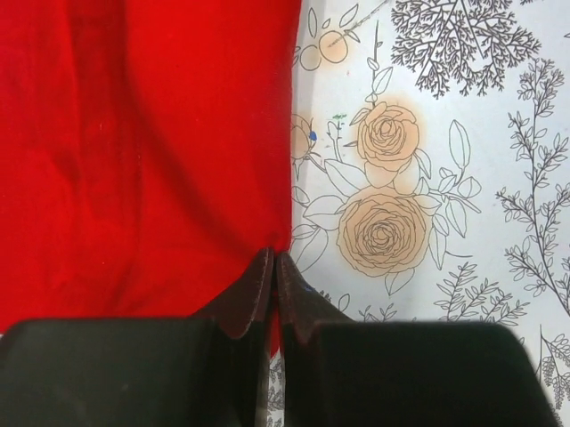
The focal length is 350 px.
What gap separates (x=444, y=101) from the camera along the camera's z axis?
143 mm

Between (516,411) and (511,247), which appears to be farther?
(511,247)

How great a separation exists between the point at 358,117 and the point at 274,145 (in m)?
0.04

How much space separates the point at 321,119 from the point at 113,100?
3.40 inches

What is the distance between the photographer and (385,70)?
141mm

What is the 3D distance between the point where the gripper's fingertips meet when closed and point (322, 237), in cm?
2.3

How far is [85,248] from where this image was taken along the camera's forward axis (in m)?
0.15

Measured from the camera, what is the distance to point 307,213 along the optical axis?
0.15 metres

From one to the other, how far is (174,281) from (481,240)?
0.449ft

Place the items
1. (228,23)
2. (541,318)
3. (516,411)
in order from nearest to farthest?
(516,411)
(228,23)
(541,318)

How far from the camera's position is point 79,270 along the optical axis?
0.15 metres

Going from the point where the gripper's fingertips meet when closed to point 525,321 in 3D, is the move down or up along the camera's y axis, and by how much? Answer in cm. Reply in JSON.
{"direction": "down", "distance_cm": 3.0}

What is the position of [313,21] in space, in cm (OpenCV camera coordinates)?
(1.4, -7.8, 13.9)

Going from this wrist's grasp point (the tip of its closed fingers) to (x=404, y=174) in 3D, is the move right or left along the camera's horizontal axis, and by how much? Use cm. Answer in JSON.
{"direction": "right", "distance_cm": 5.5}

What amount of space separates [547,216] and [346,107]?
0.10 m

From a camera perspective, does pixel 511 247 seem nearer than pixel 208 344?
No

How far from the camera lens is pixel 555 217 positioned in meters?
0.15

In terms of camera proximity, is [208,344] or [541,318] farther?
[541,318]

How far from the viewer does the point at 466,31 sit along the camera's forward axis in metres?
0.14

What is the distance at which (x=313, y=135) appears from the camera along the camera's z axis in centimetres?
14.6

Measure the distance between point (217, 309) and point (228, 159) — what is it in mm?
75

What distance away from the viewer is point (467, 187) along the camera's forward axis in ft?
0.49

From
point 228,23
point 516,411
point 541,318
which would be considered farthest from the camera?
point 541,318

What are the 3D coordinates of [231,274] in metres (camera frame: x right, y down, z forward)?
(-0.021, 0.025, 0.154)

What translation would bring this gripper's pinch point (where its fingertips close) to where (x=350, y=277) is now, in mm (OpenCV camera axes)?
(34, 9, 6)

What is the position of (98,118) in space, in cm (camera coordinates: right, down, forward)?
(-7.4, -4.1, 14.3)

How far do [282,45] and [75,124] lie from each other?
0.09 m
